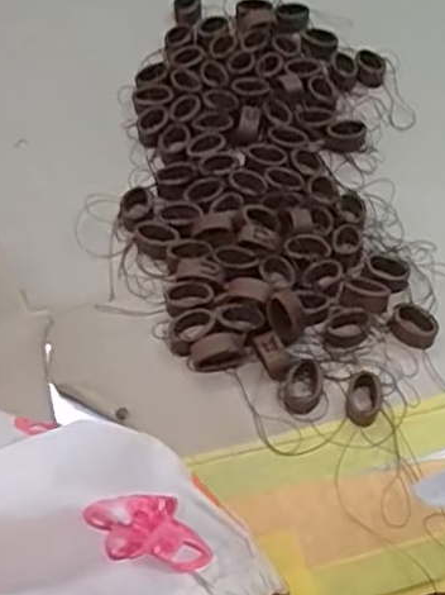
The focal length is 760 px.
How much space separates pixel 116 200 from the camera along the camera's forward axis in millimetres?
368

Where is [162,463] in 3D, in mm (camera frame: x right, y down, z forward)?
(-18, 50, 227)

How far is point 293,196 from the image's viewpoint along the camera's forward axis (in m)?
0.364

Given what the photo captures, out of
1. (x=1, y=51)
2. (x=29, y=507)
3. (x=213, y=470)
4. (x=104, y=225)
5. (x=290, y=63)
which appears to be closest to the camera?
(x=29, y=507)

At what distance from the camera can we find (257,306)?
320mm

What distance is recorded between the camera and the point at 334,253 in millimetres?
343

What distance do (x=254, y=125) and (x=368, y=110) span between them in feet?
0.214

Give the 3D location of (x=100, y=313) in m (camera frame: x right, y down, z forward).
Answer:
(-0.051, 0.007, 0.331)

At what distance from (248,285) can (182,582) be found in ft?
0.506

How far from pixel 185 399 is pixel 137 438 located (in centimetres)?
8.3

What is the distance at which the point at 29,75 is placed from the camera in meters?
0.644

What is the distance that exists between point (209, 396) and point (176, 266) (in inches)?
2.47

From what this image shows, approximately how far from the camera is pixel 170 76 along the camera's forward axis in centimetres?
42.1

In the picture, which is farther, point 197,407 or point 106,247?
point 106,247

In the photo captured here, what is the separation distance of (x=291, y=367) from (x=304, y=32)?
0.230 meters

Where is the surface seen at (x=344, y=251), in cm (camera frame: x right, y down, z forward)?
(5.5, -2.1, 34.4)

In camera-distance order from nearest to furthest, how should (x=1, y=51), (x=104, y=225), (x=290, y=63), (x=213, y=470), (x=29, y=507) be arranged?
(x=29, y=507) → (x=213, y=470) → (x=104, y=225) → (x=290, y=63) → (x=1, y=51)

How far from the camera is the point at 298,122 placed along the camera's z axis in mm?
400

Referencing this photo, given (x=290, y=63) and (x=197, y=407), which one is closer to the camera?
(x=197, y=407)

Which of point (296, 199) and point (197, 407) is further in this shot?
point (296, 199)

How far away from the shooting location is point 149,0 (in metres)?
0.588

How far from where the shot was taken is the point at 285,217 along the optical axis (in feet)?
1.157

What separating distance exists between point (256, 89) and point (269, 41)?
0.138ft
